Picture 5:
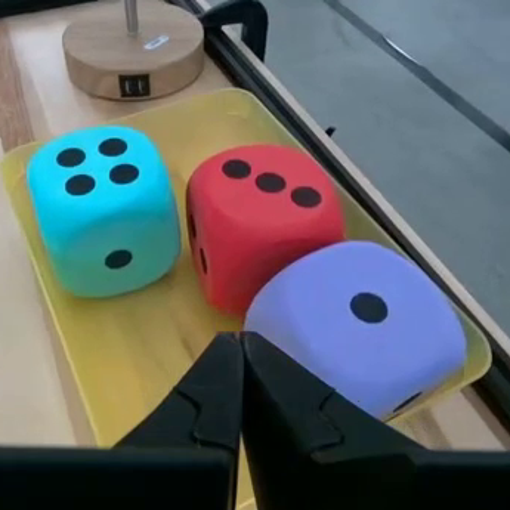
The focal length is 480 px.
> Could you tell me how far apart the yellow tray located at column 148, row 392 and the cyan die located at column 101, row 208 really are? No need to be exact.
111 mm.
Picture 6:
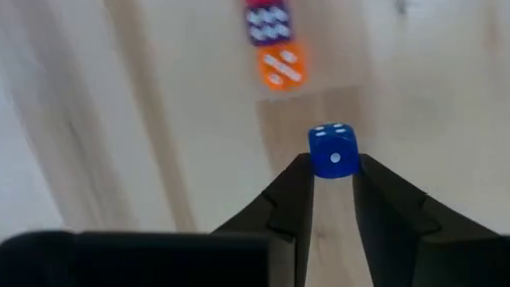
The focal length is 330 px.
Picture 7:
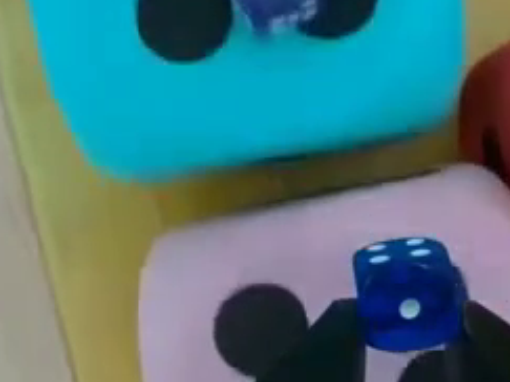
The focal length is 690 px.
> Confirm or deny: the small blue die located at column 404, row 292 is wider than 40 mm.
No.
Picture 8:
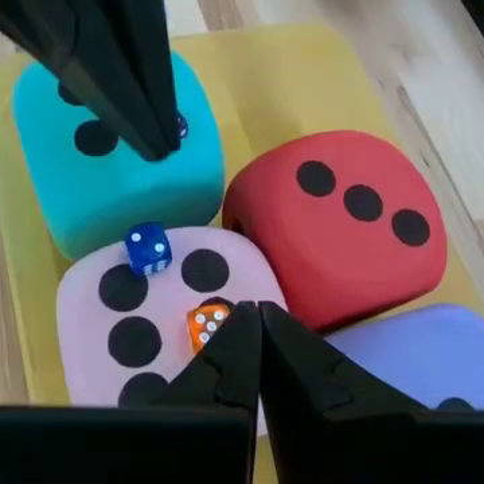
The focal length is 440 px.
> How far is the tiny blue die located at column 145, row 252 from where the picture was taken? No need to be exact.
150 mm.
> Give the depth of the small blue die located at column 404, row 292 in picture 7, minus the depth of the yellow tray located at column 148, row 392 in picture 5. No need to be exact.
-184 mm.
